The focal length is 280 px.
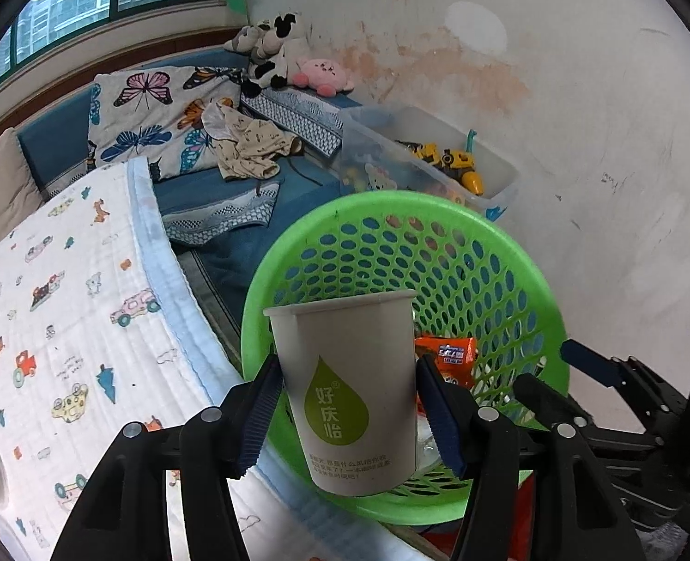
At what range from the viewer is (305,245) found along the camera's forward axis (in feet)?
0.752

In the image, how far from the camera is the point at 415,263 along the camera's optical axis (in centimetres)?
31.8

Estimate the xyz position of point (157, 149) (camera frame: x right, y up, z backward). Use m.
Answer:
(-0.600, 0.425, -0.694)

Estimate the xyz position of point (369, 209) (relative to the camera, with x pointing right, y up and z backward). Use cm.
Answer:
(2.2, 6.5, -25.2)

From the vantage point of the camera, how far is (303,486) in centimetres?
14.0

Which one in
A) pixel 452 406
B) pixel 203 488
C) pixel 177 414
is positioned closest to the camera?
pixel 203 488

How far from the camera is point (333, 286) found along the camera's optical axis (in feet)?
1.032

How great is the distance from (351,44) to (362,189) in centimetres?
60.6

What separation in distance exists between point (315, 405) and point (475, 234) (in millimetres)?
234

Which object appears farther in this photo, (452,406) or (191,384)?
(191,384)

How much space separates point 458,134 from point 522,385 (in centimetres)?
77.8

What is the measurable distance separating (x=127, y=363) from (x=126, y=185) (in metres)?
0.245

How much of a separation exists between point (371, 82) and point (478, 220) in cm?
83.8

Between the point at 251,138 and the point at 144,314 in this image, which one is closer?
the point at 144,314

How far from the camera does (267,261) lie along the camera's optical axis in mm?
202

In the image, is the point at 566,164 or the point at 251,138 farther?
the point at 251,138

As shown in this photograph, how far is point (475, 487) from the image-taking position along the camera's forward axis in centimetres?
4.7

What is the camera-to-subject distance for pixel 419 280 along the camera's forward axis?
33.8cm

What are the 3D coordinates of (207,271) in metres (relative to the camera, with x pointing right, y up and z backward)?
(-0.297, 0.020, -0.566)

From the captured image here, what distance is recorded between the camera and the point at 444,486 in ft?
0.518

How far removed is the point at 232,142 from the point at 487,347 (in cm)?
88.5

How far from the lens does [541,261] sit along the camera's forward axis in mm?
698

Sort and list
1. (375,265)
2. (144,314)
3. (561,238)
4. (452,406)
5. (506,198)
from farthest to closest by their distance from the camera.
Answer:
1. (561,238)
2. (506,198)
3. (375,265)
4. (144,314)
5. (452,406)
